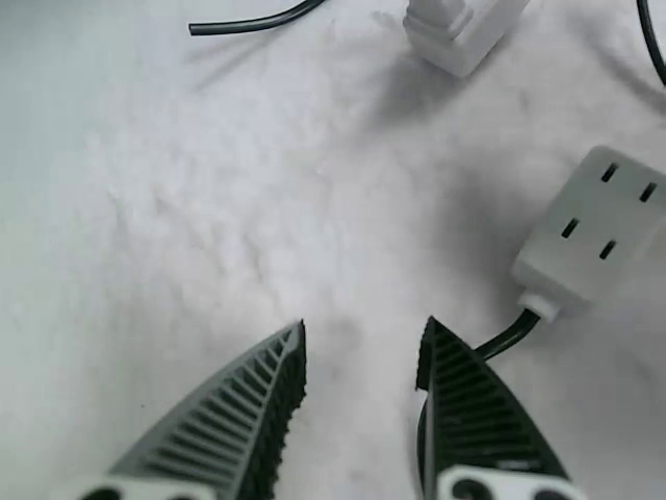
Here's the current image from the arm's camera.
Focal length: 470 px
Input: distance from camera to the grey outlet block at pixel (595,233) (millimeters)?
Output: 138
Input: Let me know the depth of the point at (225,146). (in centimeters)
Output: 20.4
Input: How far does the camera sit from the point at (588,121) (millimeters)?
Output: 167
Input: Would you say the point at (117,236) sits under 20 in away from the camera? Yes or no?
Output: yes
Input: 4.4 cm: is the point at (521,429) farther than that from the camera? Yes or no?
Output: yes
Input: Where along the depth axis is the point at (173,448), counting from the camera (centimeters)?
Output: 8.2
